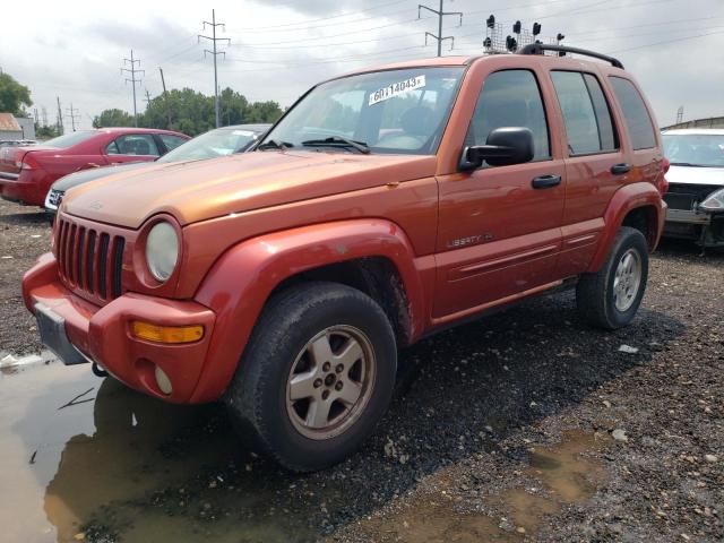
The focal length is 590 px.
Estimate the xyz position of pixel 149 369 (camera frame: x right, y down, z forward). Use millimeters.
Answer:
(-838, 387, 2320)

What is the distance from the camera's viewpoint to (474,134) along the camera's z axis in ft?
10.5

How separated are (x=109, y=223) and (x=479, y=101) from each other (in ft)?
6.62

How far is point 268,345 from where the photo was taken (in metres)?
2.32

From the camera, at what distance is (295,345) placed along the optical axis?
237 centimetres

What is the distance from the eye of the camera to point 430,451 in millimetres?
2859

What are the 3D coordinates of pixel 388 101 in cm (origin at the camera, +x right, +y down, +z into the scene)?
(15, -97, 336)

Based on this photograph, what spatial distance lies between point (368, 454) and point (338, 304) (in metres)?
0.82

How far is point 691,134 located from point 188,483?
903cm

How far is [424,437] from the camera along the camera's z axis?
2.98 m

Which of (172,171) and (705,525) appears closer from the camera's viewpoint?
(705,525)

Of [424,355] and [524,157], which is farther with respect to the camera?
[424,355]

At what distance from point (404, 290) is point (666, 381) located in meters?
2.00

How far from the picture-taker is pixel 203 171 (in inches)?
114

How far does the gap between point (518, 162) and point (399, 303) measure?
1.02 meters

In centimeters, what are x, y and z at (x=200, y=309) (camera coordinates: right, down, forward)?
(-60, 14, 220)

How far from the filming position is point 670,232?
7723mm

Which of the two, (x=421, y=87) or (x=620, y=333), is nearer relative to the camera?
(x=421, y=87)

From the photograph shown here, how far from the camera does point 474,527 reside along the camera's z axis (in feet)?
7.71

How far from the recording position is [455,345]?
4.21m

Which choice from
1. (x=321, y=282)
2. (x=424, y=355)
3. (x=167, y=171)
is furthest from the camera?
(x=424, y=355)

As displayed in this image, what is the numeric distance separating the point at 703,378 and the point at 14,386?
4.27m

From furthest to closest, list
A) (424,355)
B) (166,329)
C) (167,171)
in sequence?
(424,355), (167,171), (166,329)
